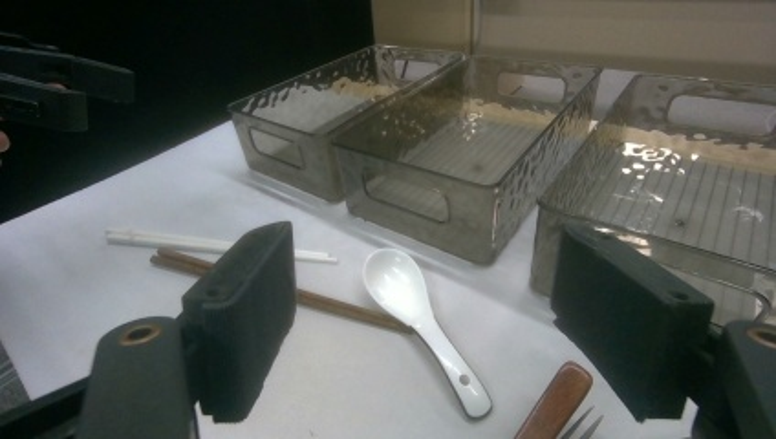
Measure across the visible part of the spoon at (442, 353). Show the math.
Physical size: about 13.2 cm
Opposite edges: (375, 253), (483, 414)
Size in the image = sqrt((483 - 375)^2 + (414 - 253)^2) = 194 px
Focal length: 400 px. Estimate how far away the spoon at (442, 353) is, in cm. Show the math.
Depth = focal length * physical size / size in the image = 400 * 13.2 / 194 = 27.2 cm
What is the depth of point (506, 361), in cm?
24.6
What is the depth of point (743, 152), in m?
0.372
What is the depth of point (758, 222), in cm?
31.6
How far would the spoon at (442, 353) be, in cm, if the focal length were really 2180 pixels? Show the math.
Depth = focal length * physical size / size in the image = 2180 * 13.2 / 194 = 148.3 cm
